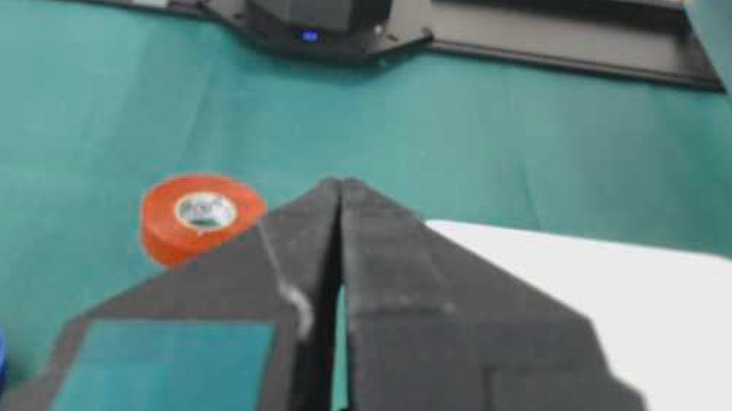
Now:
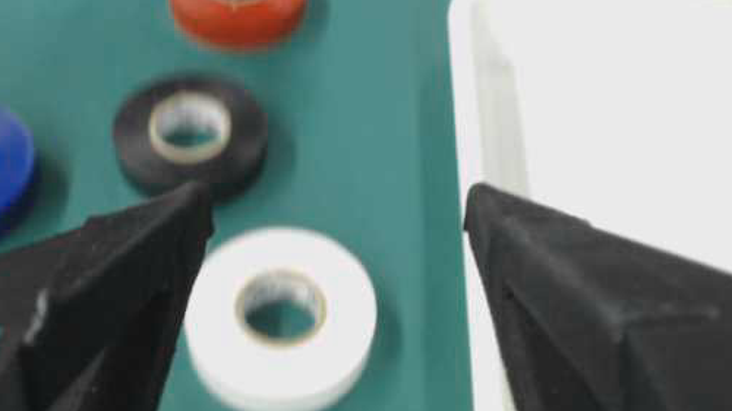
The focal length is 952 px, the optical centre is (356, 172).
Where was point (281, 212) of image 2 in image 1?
out of view
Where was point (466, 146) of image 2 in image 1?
hidden
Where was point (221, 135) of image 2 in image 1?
hidden
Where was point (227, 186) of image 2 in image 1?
hidden
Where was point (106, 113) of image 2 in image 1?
hidden
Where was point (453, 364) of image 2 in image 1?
out of view
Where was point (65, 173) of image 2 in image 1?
[30, 374]
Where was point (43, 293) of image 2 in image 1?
on the gripper
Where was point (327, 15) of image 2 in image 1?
hidden
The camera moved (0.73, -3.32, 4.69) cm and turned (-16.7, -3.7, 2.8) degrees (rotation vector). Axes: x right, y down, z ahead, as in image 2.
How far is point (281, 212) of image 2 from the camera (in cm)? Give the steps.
Same point in image 1: out of view, so can't triangulate
Depth ≈ 42.8 cm
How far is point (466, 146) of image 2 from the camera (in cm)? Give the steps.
Same point in image 1: hidden, so can't triangulate
Depth ≈ 40.4 cm
